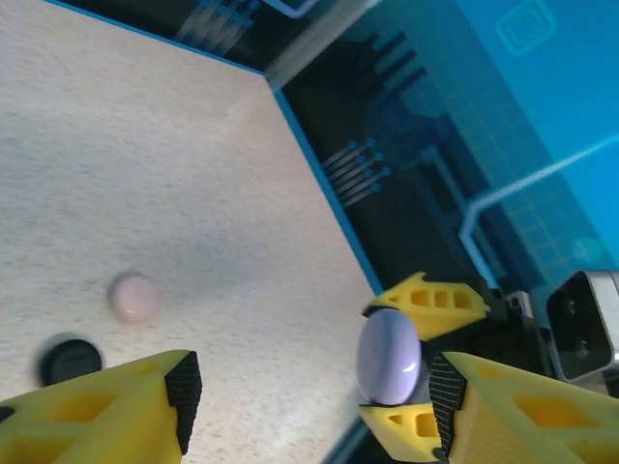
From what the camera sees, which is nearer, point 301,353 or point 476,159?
point 301,353

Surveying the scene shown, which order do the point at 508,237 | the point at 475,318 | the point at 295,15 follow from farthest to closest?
the point at 295,15 → the point at 508,237 → the point at 475,318

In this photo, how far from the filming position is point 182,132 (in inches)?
22.80

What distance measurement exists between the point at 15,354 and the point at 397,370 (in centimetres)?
31.2

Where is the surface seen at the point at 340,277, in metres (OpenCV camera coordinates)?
(0.061, 0.090, 0.733)

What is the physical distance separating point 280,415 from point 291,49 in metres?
0.762

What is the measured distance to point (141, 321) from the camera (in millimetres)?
395

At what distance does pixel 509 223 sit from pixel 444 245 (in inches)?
5.03

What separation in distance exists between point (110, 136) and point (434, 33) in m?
0.621

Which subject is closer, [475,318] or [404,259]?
[475,318]

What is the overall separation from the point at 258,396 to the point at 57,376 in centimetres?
23.1

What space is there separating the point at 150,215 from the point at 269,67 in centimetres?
58.2

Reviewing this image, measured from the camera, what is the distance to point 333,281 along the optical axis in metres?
0.707

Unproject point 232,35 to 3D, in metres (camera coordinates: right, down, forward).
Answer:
(-0.154, -0.395, 0.752)

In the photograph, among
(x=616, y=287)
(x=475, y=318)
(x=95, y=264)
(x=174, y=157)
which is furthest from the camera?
(x=174, y=157)

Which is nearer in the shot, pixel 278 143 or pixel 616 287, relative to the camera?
pixel 616 287

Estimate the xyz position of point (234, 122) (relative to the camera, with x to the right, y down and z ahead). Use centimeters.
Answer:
(-13.9, -20.3, 70.0)

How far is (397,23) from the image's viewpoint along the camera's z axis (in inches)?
30.19

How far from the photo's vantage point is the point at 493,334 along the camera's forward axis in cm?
22.3

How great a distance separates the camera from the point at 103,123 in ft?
1.563

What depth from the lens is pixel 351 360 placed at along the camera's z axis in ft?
2.089

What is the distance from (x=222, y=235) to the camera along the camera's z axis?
0.545m

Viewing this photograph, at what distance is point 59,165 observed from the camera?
40.6cm
